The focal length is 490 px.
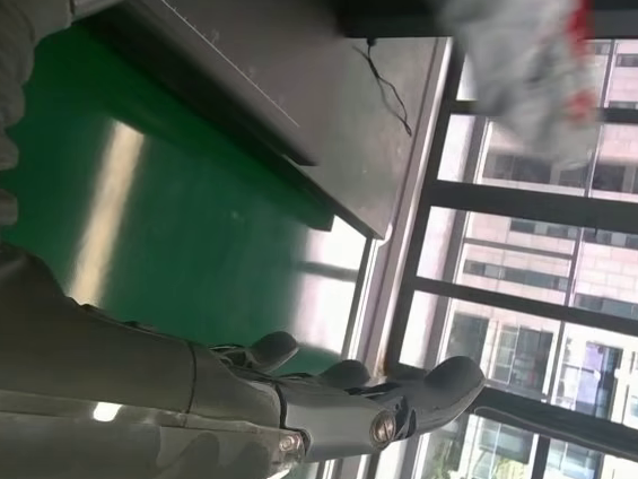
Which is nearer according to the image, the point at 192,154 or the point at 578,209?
the point at 192,154

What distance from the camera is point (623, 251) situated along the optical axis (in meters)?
2.87

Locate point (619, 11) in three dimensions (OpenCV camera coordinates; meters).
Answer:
(0.267, -0.203, 0.416)

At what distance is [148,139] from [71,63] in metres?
0.09

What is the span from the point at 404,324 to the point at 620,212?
1.55 meters

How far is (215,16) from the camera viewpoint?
0.38 meters

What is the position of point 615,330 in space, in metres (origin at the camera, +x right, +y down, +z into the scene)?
(1.759, 0.538, 2.744)

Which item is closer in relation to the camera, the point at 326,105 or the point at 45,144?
the point at 45,144

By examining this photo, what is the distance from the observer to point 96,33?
1.228 feet

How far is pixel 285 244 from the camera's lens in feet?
2.13

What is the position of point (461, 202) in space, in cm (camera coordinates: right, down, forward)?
(101.2, -25.9, 339.7)

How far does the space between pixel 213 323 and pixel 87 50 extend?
0.30 m

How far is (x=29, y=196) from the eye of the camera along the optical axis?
0.35 m

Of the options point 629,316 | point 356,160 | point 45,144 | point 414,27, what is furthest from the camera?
point 629,316

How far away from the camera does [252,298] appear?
0.60m

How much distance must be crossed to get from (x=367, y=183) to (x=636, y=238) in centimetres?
280.8

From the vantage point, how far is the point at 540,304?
2.97 meters

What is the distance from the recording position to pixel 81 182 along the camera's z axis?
38.6 cm

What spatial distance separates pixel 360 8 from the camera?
0.54 metres

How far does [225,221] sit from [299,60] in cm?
18.7

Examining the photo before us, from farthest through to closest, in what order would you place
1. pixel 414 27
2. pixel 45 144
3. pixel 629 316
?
pixel 629 316 → pixel 414 27 → pixel 45 144

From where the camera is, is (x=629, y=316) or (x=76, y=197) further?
(x=629, y=316)

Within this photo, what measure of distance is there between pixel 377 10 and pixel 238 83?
21.0cm
